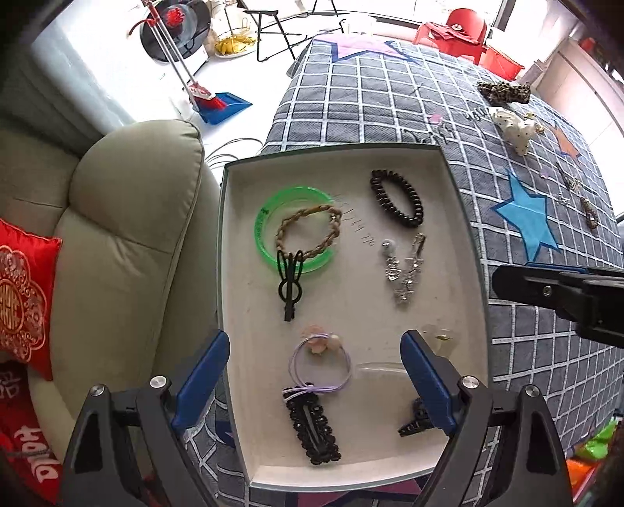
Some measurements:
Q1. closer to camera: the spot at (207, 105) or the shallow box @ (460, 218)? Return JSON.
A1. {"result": "shallow box @ (460, 218)"}

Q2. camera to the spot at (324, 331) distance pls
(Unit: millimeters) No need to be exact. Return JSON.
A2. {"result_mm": 188}

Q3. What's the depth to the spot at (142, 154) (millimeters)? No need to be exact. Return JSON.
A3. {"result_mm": 318}

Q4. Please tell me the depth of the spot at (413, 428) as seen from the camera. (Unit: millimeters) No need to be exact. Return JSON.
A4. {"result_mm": 156}

